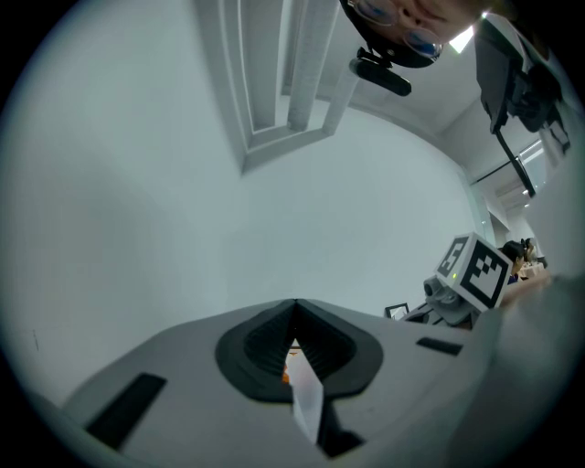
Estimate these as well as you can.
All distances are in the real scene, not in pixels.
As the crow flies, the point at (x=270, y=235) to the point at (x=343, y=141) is 708 mm.
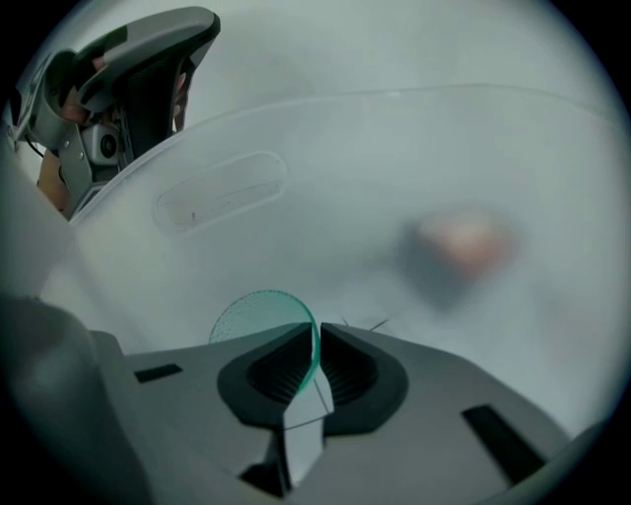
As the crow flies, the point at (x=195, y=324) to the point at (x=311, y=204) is 344 mm.
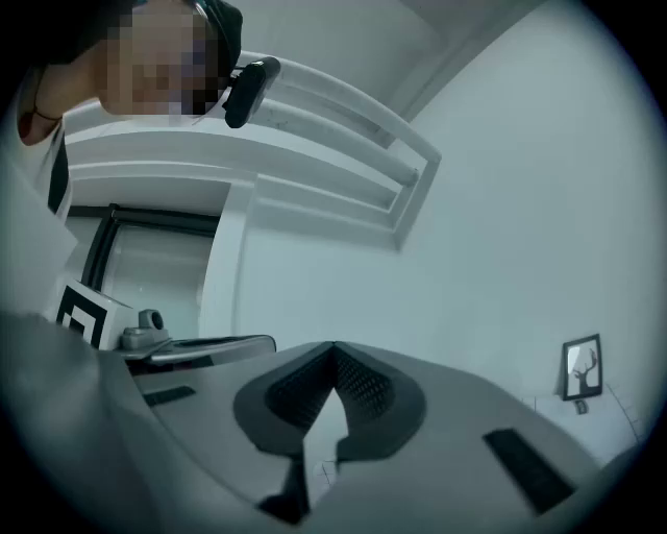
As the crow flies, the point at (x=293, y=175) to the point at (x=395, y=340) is 1042 mm.
